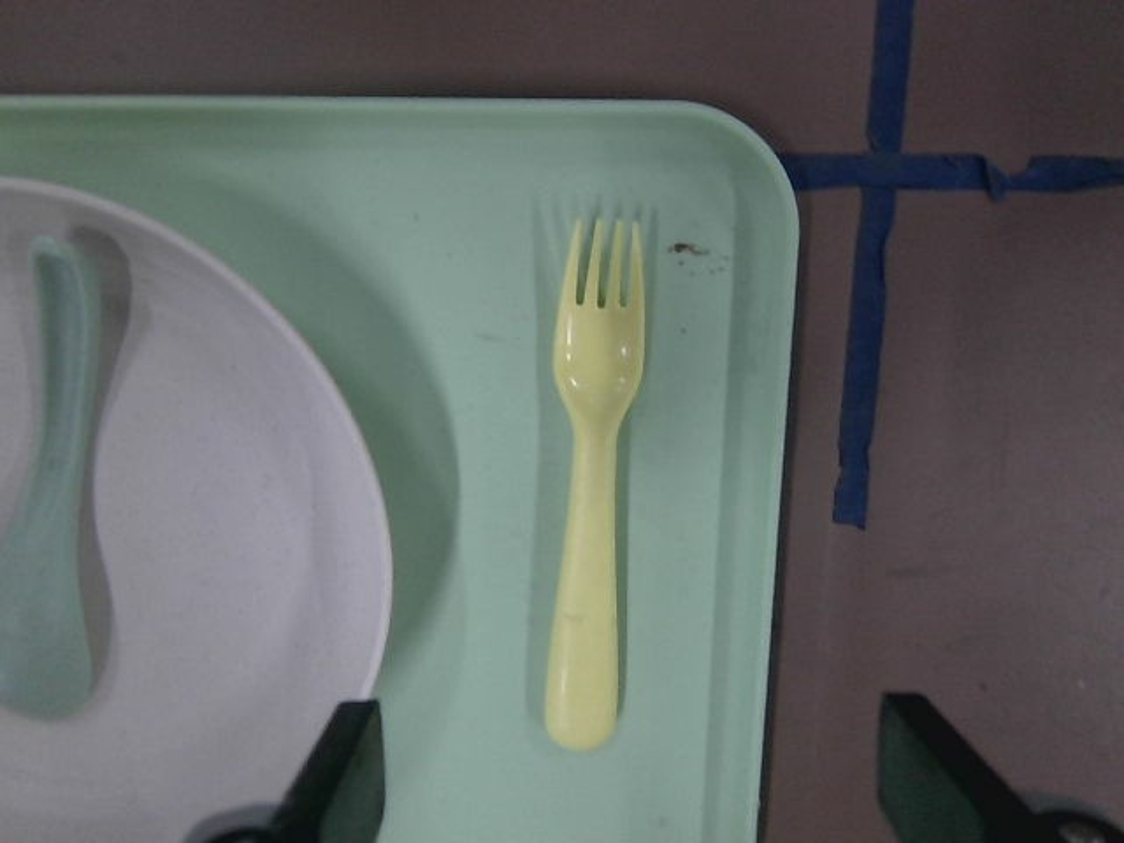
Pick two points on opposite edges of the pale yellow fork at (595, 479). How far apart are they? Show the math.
Actual size ≈ 16.0 cm
Opposite edges: (589, 749), (602, 222)
Size in the image = √((602 − 589)² + (749 − 222)²) = 527 px
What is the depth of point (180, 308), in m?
0.224
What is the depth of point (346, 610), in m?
0.237
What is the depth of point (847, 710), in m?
0.258
